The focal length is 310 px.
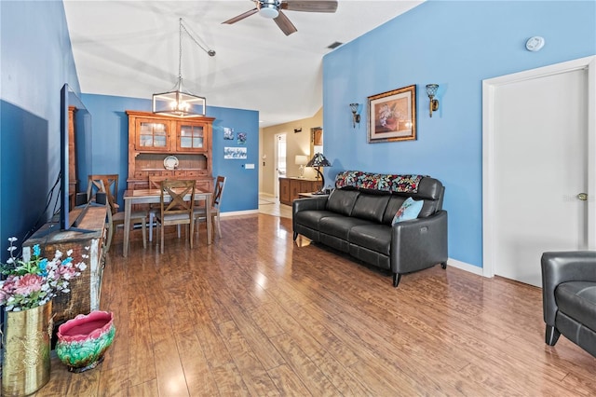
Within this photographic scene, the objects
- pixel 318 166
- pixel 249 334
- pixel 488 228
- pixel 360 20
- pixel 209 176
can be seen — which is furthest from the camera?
pixel 209 176

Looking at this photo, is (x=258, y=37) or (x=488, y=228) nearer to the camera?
(x=488, y=228)

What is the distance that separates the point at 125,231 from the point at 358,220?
2.89 metres

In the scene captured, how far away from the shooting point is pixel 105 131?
582 cm

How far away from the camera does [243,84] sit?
237 inches

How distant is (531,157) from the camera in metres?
2.79

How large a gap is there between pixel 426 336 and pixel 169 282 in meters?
2.28

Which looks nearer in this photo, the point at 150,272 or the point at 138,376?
the point at 138,376

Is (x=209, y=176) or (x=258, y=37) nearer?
(x=258, y=37)

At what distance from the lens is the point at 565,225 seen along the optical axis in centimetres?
261

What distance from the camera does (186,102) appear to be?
408 cm

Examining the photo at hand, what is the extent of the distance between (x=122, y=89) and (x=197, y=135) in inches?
60.8

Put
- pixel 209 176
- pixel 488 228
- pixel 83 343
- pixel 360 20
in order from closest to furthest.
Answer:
pixel 83 343 → pixel 488 228 → pixel 360 20 → pixel 209 176

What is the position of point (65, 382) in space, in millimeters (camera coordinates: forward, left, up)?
(1582, 1201, -951)

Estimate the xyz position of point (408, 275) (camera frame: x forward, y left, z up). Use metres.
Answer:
(3.14, -1.13, -0.79)

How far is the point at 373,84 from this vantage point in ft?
14.1

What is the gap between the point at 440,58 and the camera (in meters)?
3.45

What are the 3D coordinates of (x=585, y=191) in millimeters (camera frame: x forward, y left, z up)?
(2479, -2327, 57)

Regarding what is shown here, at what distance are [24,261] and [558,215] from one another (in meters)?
3.85

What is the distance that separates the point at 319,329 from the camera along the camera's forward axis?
211cm

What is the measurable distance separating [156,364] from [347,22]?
423cm

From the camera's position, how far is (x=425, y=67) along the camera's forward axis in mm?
3607

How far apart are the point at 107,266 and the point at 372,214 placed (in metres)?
3.11
